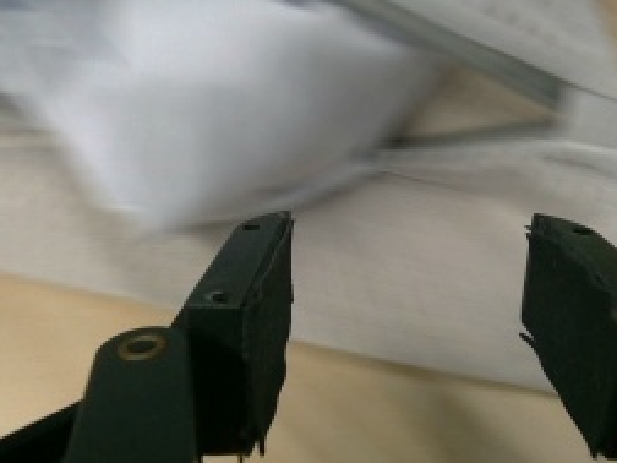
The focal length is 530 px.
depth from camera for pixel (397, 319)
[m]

0.151 meters.

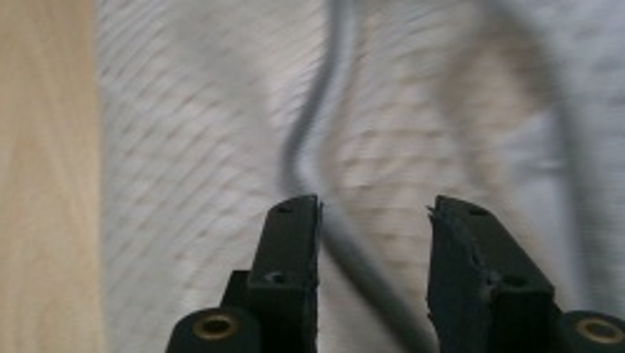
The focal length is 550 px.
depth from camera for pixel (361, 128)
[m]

0.152 meters.

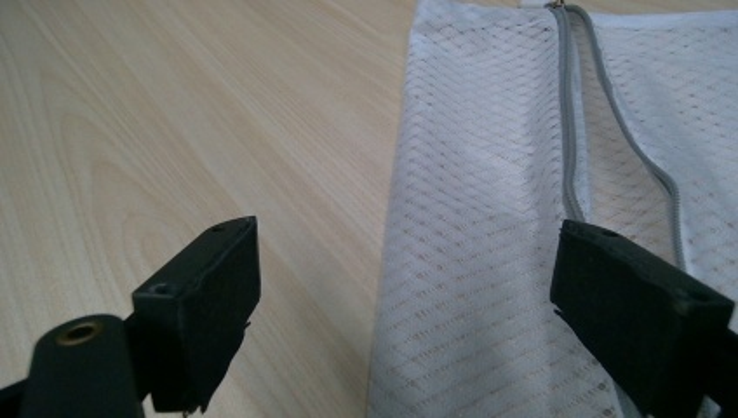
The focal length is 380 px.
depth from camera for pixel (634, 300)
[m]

0.069 meters.

